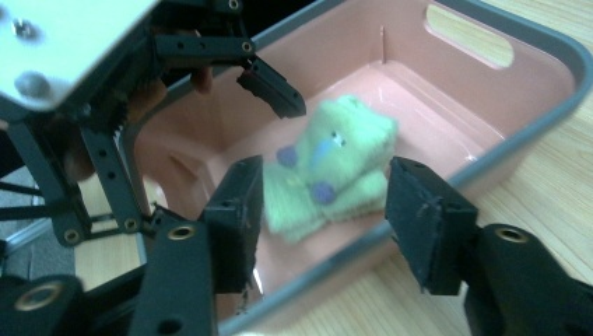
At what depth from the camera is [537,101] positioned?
198 mm

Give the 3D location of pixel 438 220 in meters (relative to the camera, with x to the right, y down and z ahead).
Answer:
(0.033, 0.012, 0.071)

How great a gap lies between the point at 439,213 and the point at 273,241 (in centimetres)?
18.7

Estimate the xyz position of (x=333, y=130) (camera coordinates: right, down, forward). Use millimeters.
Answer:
(28, -27, 228)

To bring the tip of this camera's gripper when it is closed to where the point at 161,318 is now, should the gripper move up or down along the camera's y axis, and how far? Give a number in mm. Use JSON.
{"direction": "down", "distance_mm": 18}

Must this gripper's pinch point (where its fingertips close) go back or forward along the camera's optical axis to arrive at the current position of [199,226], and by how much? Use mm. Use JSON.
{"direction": "back", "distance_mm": 41}

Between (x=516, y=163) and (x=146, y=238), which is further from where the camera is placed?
(x=516, y=163)

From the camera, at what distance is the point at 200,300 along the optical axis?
52 mm

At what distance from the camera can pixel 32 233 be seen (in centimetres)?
120.0

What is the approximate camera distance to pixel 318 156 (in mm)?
224

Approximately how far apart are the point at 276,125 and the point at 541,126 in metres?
0.22

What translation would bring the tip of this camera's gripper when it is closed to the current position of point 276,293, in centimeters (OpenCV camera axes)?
(-1.8, 5.0, 2.5)

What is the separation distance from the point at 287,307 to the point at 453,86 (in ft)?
0.75

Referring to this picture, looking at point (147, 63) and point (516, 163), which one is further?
point (516, 163)

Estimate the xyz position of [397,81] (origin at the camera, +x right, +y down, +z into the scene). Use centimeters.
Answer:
(10.0, -8.4, 29.8)

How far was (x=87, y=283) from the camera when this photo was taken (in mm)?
269

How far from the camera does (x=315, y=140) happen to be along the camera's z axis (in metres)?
0.23

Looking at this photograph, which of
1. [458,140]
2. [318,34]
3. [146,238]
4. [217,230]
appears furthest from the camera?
[318,34]

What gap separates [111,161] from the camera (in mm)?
133

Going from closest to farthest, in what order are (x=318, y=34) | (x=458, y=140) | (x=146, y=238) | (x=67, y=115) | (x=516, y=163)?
(x=67, y=115), (x=146, y=238), (x=516, y=163), (x=458, y=140), (x=318, y=34)

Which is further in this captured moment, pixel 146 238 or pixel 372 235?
pixel 146 238

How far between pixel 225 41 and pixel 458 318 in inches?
8.33

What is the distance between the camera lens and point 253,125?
0.30 meters

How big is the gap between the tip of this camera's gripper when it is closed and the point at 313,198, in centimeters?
10.2

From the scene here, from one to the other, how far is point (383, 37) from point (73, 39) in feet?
0.87

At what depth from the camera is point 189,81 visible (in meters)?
0.25

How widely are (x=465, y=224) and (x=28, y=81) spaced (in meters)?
0.14
